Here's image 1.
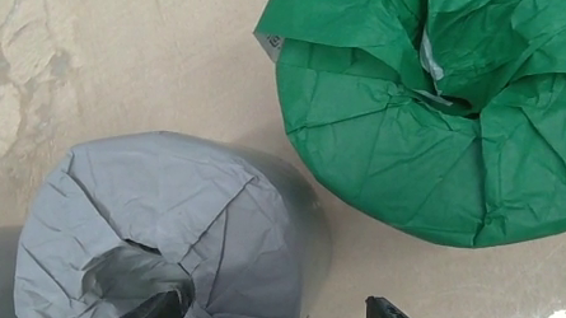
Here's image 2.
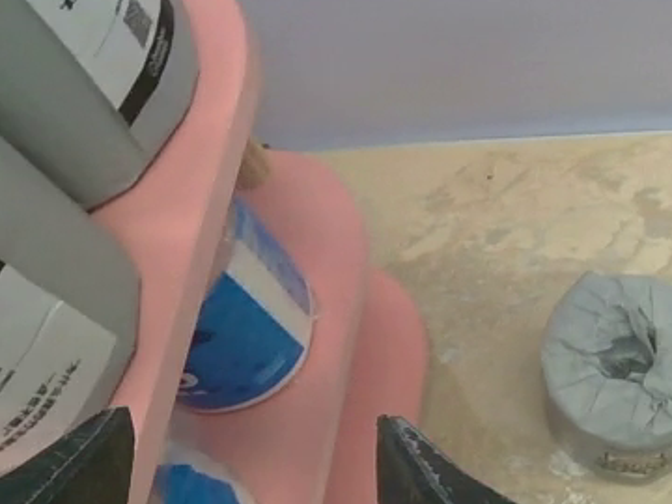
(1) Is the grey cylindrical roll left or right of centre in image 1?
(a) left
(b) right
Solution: a
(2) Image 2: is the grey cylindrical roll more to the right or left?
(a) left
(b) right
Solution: b
